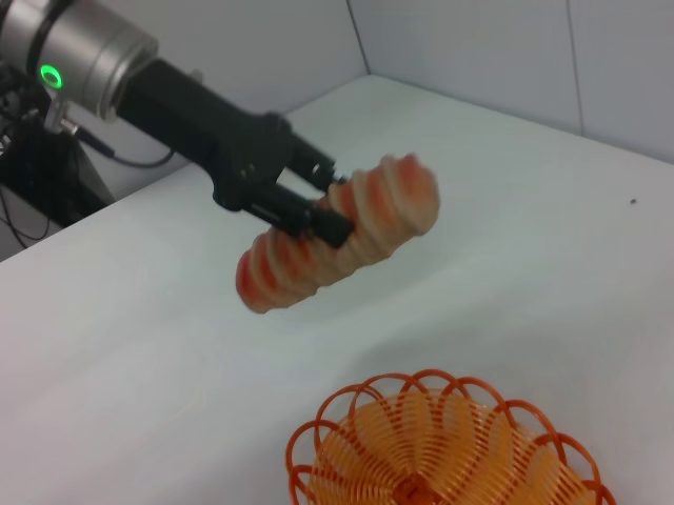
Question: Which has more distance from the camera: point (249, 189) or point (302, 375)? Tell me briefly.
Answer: Point (302, 375) is the more distant one.

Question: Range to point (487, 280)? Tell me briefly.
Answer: Estimated at 54.5 centimetres.

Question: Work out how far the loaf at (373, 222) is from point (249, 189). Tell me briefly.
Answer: Roughly 7.4 centimetres in a straight line.

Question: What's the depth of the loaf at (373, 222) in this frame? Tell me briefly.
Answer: The depth is 37.3 centimetres.

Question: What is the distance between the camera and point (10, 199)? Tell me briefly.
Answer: It's about 191.3 centimetres away.

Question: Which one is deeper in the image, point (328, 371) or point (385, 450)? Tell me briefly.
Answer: Looks like point (328, 371).

